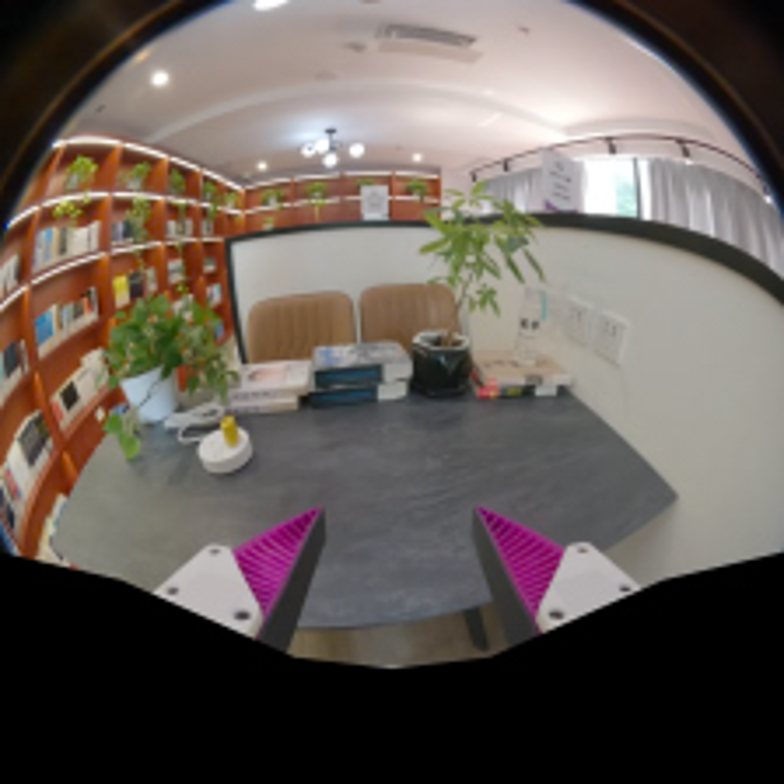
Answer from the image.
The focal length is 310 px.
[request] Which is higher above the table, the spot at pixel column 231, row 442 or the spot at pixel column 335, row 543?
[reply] spot at pixel column 231, row 442
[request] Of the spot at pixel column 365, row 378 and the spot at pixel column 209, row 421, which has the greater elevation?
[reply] spot at pixel column 365, row 378
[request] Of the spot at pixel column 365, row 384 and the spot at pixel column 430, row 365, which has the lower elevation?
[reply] spot at pixel column 365, row 384
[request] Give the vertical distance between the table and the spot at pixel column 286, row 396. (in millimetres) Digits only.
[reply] 26
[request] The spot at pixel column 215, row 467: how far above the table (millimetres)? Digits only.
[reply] 19
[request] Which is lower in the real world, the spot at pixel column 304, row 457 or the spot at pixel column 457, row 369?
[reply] spot at pixel column 304, row 457
